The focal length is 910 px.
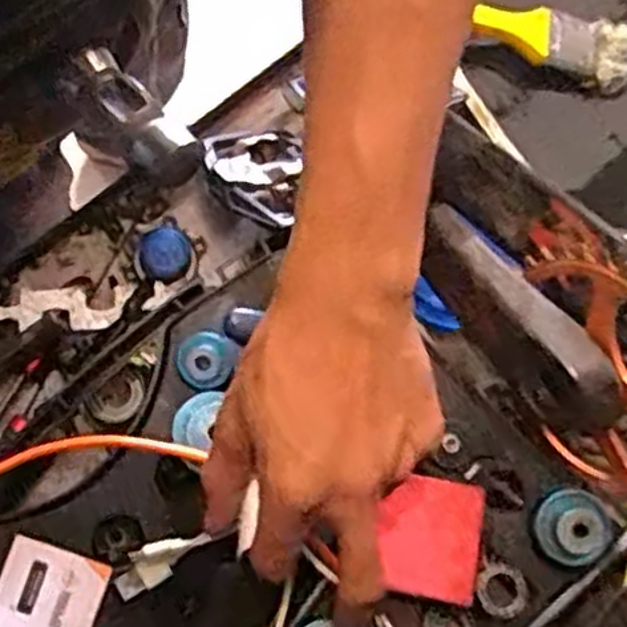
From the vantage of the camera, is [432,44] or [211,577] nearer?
[432,44]

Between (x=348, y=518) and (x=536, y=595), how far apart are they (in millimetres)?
155

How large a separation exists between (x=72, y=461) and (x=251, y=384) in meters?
0.17

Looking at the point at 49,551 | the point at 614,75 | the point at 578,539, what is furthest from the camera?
the point at 614,75

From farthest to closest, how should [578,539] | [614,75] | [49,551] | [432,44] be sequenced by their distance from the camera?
[614,75] > [578,539] > [49,551] > [432,44]

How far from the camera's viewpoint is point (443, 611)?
493 millimetres

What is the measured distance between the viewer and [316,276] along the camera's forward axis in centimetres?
38.7

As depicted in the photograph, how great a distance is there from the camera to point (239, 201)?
0.48 m

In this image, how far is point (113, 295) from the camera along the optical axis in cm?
52.5

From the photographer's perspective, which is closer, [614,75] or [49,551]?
[49,551]

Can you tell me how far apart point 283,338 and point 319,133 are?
0.291 ft

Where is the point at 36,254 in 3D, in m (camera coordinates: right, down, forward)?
(-0.169, -0.036, 0.537)

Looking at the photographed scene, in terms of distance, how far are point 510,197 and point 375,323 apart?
5.68 inches

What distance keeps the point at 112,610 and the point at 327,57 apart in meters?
0.28

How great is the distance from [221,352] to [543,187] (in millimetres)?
198

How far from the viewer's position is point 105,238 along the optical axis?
0.53m

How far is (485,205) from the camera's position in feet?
1.64

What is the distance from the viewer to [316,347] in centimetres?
38.8

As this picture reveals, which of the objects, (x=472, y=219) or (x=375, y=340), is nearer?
(x=375, y=340)

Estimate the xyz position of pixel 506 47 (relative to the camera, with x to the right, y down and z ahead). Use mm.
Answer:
(116, -164, 574)

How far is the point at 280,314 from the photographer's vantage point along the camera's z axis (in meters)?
0.39

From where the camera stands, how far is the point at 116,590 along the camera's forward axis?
0.44m

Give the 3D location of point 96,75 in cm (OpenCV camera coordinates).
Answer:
(-13.0, -14.3, 52.5)
